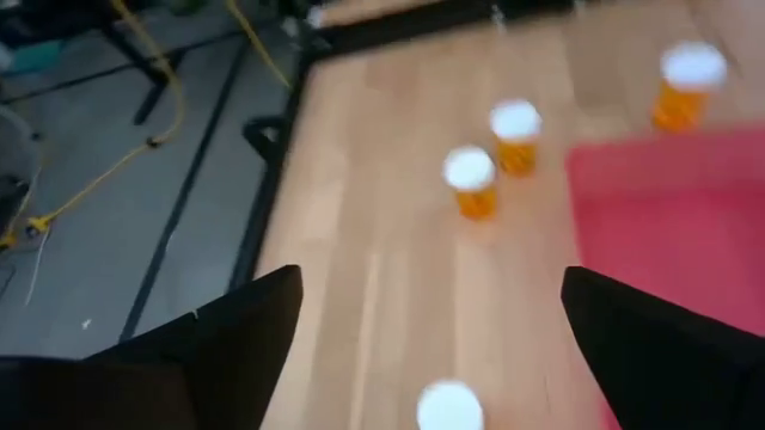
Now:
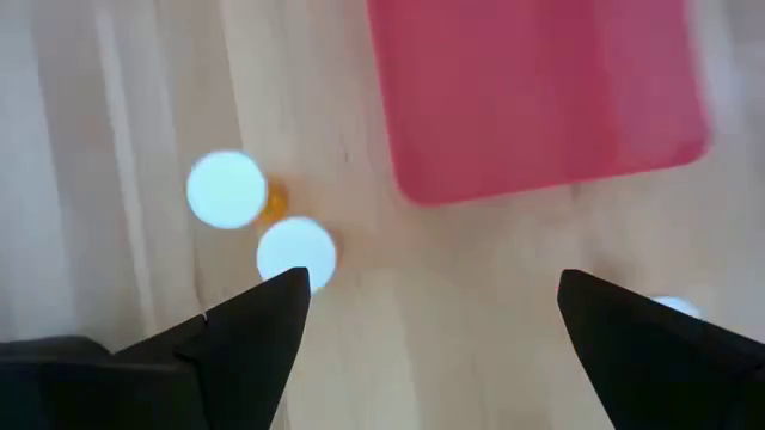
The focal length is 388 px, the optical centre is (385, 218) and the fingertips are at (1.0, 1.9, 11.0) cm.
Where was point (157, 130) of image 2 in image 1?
[392, 348]
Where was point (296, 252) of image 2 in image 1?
out of view
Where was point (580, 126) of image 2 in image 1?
out of view
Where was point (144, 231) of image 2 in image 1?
out of view
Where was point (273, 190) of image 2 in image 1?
[485, 420]
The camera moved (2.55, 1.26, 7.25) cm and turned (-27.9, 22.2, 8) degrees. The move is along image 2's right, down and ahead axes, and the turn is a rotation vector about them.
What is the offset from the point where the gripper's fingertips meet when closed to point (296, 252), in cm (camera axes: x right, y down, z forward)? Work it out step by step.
Same point in image 1: out of view, so can't triangulate
Estimated depth ≈ 21.6 cm
Right of the camera = (x - centre x) * depth / focal length = (296 - 385) * 21.6 / 388 = -5.0 cm
Down from the camera = (y - centre y) * depth / focal length = (252 - 218) * 21.6 / 388 = 1.9 cm
From the fingertips = (right, down, depth) - fingertips = (-5.0, 1.9, 21.6) - (1.0, 1.9, 11.0) = (-6.0, 0.0, 10.6) cm
Is that point where the fingertips would close? no
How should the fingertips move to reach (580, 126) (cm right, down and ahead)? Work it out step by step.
Same point in image 1: out of view, so can't triangulate
Estimated depth ≈ 28.9 cm
Right of the camera ≈ 14.6 cm
Down from the camera ≈ -7.0 cm
From the fingertips = (right, down, depth) - fingertips = (14.6, -7.0, 28.9) - (1.0, 1.9, 11.0) = (13.6, -8.9, 17.9) cm
Is that point where the fingertips would close? no
